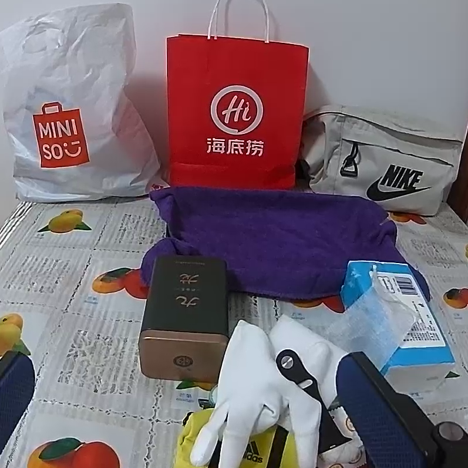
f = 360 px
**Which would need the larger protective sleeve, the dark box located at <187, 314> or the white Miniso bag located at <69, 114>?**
The white Miniso bag

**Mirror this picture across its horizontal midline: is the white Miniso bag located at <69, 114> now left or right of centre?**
Left

